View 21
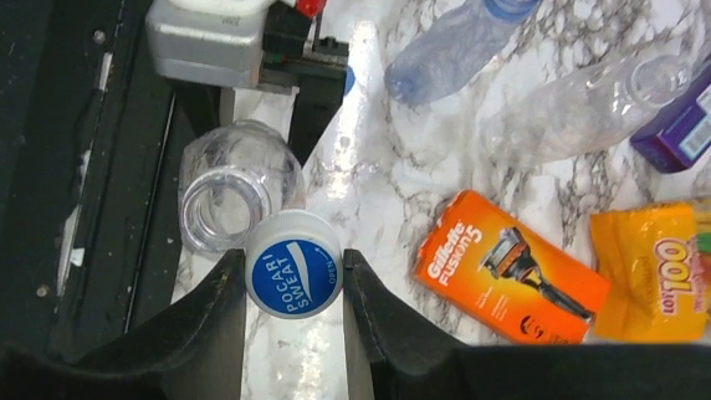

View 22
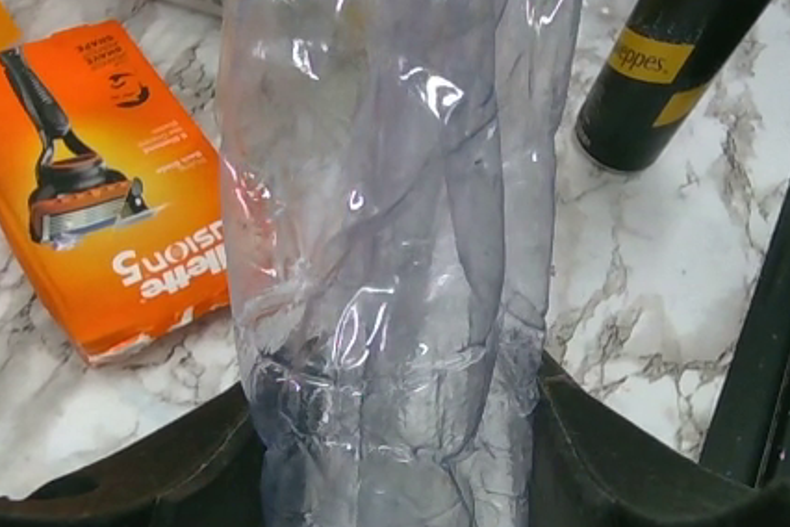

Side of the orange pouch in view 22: left.
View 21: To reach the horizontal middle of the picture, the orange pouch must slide left.
